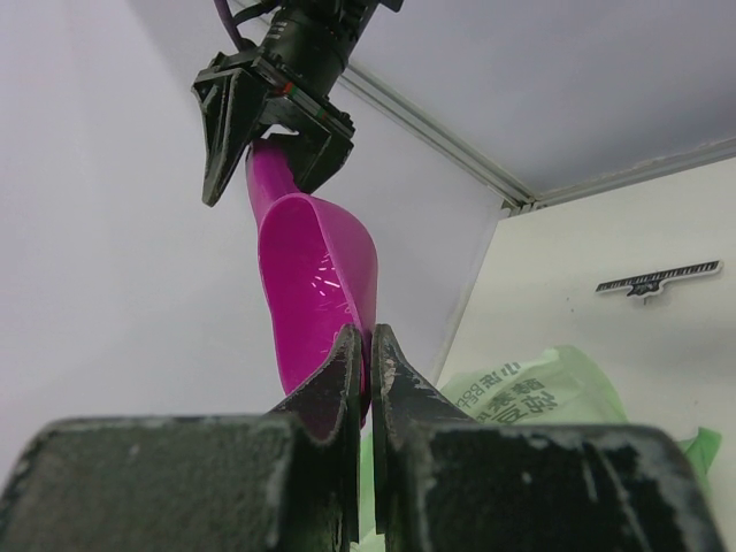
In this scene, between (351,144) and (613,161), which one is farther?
(613,161)

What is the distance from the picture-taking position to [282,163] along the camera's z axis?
0.958 ft

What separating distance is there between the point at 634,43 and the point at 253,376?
68.2cm

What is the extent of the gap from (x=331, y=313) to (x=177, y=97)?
629 millimetres

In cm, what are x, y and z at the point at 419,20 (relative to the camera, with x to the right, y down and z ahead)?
(6.2, -35.8, 62.5)

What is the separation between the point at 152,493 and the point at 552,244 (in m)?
0.77

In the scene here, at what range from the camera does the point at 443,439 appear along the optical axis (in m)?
0.03

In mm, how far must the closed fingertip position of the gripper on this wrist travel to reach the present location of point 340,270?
23

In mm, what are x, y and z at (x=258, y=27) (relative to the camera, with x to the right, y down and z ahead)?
(-186, -395, 708)

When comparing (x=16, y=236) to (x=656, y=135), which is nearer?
(x=16, y=236)

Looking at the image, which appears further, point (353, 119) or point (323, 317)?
point (353, 119)

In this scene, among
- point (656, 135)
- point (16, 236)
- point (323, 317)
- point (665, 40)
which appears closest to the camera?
point (323, 317)

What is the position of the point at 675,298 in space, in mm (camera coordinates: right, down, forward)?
(340, 26, 502)

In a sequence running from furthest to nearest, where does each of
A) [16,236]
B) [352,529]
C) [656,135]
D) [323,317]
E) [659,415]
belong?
[656,135] → [16,236] → [659,415] → [323,317] → [352,529]

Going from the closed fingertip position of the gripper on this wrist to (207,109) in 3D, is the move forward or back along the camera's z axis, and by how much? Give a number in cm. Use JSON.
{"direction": "forward", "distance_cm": 15.1}

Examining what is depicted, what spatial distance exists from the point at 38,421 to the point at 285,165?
1.805 ft

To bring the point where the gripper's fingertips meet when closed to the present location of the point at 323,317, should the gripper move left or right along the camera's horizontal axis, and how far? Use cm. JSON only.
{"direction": "left", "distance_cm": 2.1}

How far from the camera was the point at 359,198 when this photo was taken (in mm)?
793

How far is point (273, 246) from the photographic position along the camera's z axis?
0.700ft

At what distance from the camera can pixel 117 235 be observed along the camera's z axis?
25.13 inches

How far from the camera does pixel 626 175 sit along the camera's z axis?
69.9 centimetres

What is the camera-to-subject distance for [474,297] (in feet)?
2.79

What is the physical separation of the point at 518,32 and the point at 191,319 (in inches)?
23.82

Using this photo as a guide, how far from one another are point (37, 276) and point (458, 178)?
705 millimetres

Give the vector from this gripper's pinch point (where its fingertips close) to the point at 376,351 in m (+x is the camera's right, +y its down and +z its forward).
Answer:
(0.003, 0.000, -0.033)

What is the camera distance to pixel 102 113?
640 millimetres

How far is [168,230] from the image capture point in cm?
66.6
